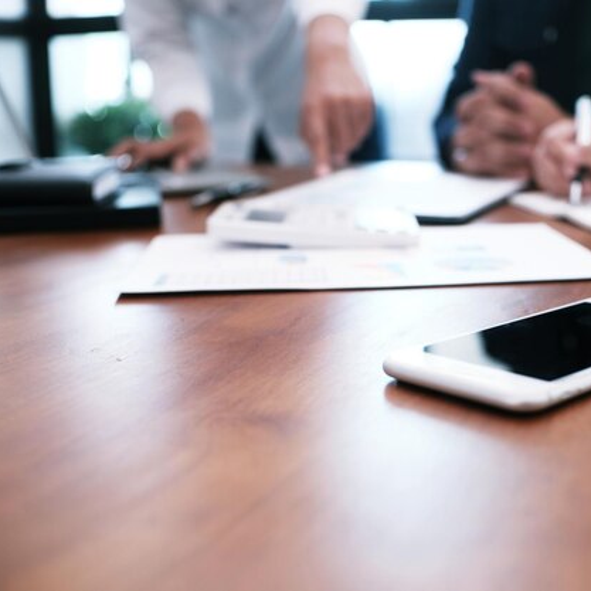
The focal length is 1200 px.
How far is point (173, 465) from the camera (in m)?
0.435
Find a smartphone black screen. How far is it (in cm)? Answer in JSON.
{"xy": [563, 340], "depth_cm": 51.2}
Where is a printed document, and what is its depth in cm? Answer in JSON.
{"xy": [370, 262], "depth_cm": 70.5}
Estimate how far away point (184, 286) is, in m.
0.641
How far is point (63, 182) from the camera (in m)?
0.854
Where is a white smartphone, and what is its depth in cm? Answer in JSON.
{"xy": [557, 352], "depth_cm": 49.9}
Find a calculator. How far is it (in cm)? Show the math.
Pixel: (312, 226)
Opposite edges: (207, 223), (417, 228)
Size in the image = sqrt((417 - 207)^2 + (228 - 223)^2) = 210 px
Physical size ≈ 13.2 cm
Distance from the camera = focal length * physical size / size in the image = 1200 * 13.2 / 210 = 75.4 cm
